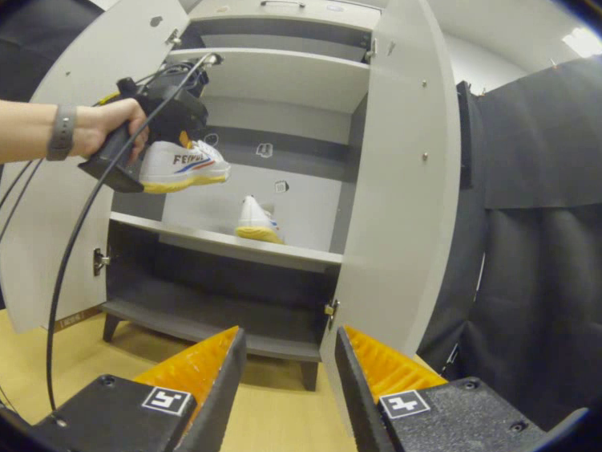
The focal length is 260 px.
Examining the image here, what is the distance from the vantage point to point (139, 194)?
52.3 centimetres

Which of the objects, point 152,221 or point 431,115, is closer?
point 431,115

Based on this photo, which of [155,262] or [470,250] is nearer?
[155,262]

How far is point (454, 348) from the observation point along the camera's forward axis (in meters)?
0.960

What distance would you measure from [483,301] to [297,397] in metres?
0.960

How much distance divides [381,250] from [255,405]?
38.5cm

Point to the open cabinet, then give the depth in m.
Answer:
[281, 80], 0.550 m

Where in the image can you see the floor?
(273,433)

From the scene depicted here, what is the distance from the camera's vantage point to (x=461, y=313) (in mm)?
952

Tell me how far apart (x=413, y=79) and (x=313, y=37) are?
0.471 meters

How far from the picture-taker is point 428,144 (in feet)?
0.675

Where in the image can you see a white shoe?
(181, 166)

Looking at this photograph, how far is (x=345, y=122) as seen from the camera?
2.249 ft

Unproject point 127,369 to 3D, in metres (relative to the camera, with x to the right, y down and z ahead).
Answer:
(-0.337, 0.317, 0.338)

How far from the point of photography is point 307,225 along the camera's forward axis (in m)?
0.693

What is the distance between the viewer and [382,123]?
0.342 meters

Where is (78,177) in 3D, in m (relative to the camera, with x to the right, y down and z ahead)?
(-0.365, -0.095, 0.296)

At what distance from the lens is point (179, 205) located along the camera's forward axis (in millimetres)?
678

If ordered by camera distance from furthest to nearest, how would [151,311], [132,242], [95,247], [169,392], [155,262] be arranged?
[155,262] → [132,242] → [151,311] → [95,247] → [169,392]

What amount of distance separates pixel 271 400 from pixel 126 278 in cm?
43.6
